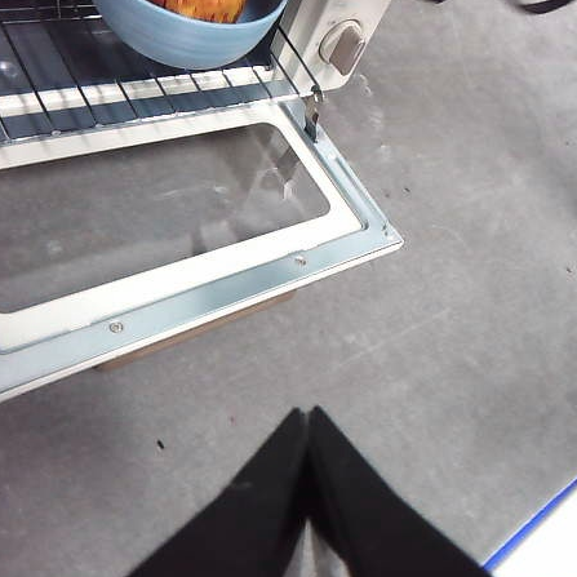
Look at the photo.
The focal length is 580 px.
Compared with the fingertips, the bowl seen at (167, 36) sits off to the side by 8 centimetres left.
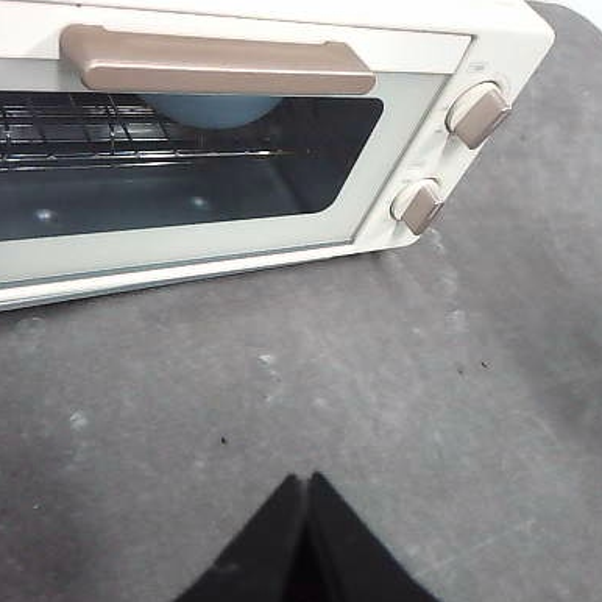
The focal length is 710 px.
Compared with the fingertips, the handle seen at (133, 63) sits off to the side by 7 centimetres left.
